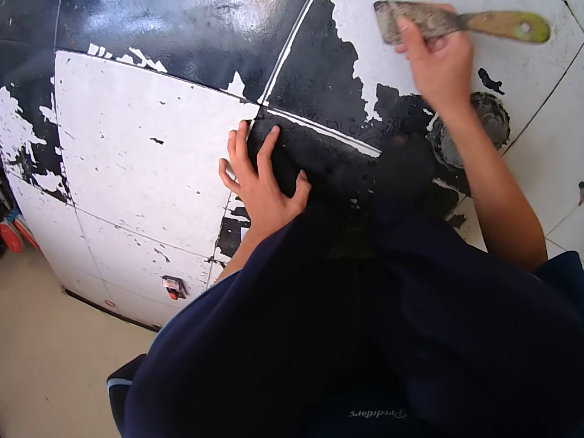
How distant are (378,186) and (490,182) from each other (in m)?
0.198

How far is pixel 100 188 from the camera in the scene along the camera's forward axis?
0.498 m

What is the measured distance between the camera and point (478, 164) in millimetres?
248

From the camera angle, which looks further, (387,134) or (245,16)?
(387,134)

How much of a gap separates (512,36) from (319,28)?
0.706 feet

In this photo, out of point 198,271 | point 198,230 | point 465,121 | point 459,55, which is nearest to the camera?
point 459,55

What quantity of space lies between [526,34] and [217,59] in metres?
0.345

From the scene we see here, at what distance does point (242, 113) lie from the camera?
35.8 cm

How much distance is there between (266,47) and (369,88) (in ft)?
0.474

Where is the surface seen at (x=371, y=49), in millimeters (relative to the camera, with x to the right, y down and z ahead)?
(91, -206, 278)

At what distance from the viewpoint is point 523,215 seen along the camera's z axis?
0.241m

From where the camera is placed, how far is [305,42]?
28.0 cm

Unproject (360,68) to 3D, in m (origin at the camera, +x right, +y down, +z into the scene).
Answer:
(0.082, -0.189, 0.300)

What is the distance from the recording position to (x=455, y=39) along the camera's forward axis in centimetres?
19.2

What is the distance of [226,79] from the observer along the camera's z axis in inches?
12.65

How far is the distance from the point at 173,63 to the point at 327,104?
0.223 meters

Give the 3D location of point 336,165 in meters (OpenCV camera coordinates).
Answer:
(0.069, -0.084, 0.419)

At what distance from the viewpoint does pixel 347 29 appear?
0.865ft

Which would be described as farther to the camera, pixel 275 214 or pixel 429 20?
pixel 275 214

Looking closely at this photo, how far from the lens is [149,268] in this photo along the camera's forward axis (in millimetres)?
714

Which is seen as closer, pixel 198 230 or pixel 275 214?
pixel 275 214

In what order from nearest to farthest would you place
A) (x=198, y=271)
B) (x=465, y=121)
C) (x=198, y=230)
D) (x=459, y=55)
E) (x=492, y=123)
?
(x=459, y=55), (x=465, y=121), (x=492, y=123), (x=198, y=230), (x=198, y=271)

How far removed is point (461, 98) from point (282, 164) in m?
0.258
